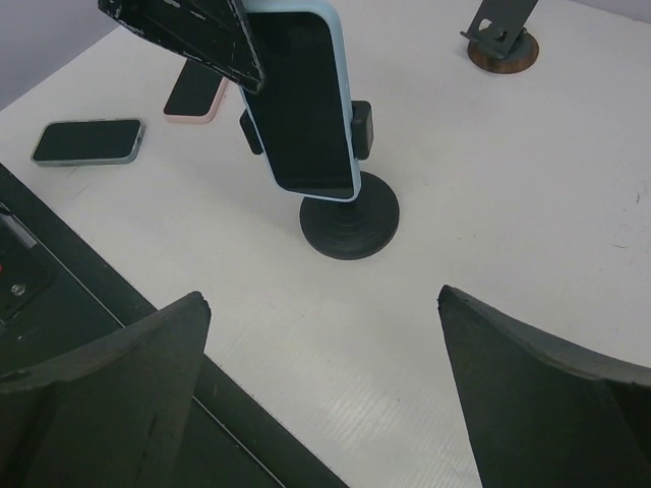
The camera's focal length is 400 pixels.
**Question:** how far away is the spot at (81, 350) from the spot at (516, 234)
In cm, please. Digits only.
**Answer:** 42.4

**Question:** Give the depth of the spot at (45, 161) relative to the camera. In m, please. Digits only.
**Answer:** 0.535

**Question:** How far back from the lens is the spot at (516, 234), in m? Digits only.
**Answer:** 0.423

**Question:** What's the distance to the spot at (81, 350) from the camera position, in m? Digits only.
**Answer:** 0.091

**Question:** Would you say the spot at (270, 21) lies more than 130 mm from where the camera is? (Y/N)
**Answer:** Y

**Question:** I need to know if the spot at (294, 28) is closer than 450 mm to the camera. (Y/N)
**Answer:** Y

